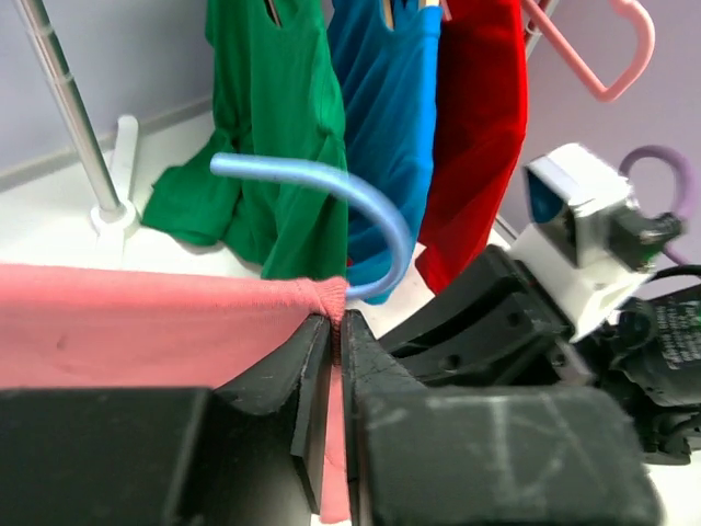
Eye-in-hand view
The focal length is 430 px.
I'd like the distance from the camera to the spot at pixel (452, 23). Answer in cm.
40.5 cm.

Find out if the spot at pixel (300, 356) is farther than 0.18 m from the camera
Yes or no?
No.

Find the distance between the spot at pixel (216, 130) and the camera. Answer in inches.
27.5 in.

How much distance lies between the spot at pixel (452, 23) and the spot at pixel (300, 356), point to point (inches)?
16.2 in.

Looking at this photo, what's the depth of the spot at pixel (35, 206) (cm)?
59.5 cm.

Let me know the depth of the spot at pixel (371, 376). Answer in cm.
8.6 cm.

